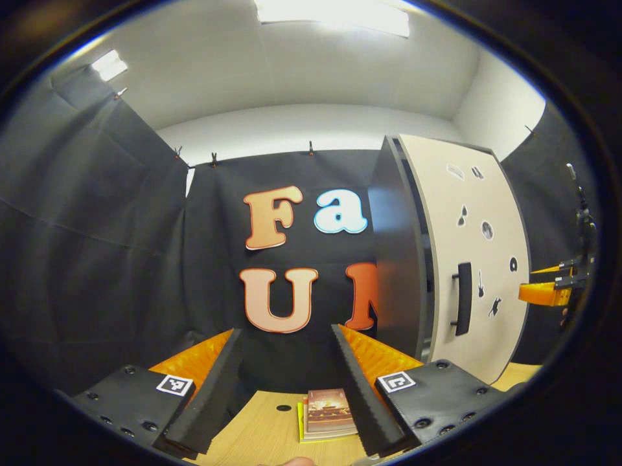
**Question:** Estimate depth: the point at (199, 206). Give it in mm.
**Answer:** 868 mm

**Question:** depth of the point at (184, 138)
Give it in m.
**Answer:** 1.619 m

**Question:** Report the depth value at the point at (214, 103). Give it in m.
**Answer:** 1.604 m

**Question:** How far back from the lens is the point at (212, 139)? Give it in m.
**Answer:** 1.609 m

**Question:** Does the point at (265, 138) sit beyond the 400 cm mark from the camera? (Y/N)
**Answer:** N

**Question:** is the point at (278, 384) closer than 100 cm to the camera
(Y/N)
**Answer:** Y

